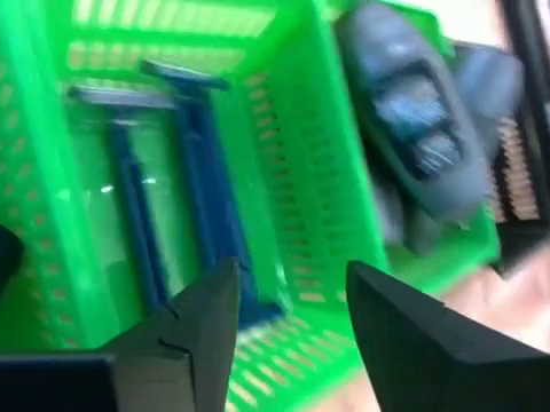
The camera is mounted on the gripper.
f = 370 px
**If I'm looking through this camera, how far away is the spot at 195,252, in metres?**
0.168 metres

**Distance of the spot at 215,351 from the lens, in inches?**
2.9 inches

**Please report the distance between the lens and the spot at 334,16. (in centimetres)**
18.5 centimetres

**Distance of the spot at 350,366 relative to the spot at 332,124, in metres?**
0.098 metres

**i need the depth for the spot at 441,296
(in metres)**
0.309 metres

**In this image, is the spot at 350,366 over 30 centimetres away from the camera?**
No

